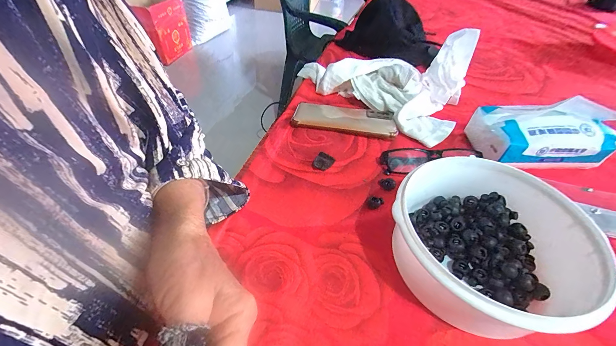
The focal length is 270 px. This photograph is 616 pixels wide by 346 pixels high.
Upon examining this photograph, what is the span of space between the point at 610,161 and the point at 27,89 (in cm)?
63.3

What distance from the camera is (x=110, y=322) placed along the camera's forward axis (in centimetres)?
18.3

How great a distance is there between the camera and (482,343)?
0.231 metres

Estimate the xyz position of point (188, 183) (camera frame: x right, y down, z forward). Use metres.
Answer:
(-0.112, 0.009, 0.255)

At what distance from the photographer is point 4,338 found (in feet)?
0.441

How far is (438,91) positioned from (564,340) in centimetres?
38.3

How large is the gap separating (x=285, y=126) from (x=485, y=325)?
1.118 ft

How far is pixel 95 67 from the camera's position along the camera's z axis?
0.182m

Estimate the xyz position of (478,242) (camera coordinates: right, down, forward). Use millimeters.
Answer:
(170, 69, 272)

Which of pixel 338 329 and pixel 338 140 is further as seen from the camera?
pixel 338 140

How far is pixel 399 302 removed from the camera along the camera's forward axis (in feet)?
0.839

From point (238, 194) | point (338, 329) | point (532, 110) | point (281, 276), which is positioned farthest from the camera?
point (532, 110)

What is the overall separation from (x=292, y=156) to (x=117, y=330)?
0.264 metres

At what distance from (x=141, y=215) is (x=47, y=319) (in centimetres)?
8.3

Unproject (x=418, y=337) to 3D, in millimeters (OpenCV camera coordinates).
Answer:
(95, 141, 234)

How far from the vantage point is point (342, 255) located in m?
0.287

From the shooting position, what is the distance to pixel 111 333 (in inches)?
7.24

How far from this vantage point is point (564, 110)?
0.356 m

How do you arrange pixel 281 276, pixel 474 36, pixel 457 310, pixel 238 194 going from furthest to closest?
1. pixel 474 36
2. pixel 238 194
3. pixel 281 276
4. pixel 457 310

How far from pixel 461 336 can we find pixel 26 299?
0.302 meters

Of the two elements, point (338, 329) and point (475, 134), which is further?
point (475, 134)

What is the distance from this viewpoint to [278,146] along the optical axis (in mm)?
403

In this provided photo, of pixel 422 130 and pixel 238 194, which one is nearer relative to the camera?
pixel 238 194
